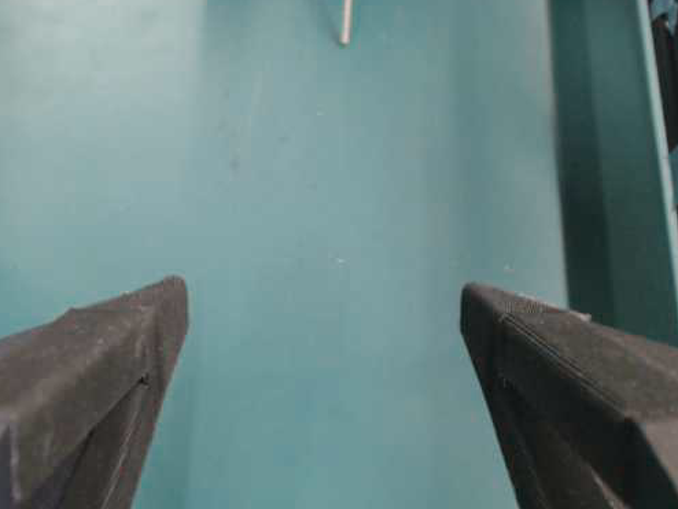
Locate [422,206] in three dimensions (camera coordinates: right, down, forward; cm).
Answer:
(2.5, -1.4, 26.4)

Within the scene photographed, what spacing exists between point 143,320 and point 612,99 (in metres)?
0.200

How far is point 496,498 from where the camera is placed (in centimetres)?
22.8

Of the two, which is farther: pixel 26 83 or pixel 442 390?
pixel 26 83

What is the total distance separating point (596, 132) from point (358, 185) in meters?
0.080

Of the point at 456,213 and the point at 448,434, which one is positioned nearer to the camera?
the point at 448,434

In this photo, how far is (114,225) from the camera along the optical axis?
0.251m

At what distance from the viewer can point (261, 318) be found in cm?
24.4

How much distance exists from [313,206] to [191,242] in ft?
0.124

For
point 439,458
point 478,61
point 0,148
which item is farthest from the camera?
point 478,61

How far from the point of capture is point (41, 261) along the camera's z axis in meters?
0.244

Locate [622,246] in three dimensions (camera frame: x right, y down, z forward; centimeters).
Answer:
(8.5, -0.2, 26.5)

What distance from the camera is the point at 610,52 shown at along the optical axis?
29.8cm

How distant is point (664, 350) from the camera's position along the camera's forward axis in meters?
0.115

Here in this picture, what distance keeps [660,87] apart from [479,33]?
0.061m

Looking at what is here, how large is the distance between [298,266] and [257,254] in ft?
0.041

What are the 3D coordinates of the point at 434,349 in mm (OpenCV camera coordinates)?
(27, 26, 245)

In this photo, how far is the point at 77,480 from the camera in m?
0.128

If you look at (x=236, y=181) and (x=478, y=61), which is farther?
(x=478, y=61)

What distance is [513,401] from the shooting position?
5.54 inches

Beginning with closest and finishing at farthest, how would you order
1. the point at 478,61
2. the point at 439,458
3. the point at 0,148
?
the point at 439,458
the point at 0,148
the point at 478,61

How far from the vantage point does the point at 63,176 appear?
257 mm

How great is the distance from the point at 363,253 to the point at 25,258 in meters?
0.097
